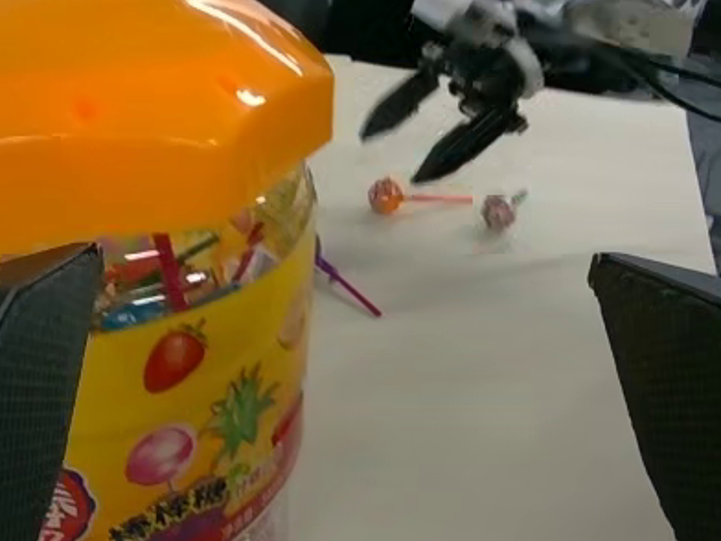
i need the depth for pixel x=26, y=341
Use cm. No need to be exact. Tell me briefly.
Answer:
The camera is 7cm from pixel x=26, y=341.
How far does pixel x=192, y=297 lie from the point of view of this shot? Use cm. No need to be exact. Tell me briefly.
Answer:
14cm.
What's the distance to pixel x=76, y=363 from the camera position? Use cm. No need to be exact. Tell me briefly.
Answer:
That's 9cm.
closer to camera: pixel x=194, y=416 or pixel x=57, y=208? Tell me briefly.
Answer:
That's pixel x=57, y=208.
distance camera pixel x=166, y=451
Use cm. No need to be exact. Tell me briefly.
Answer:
I'd estimate 15cm.
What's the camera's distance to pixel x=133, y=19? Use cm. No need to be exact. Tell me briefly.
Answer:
I'd say 13cm.
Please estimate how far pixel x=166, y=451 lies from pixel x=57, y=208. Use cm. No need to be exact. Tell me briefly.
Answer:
It comes to 6cm.
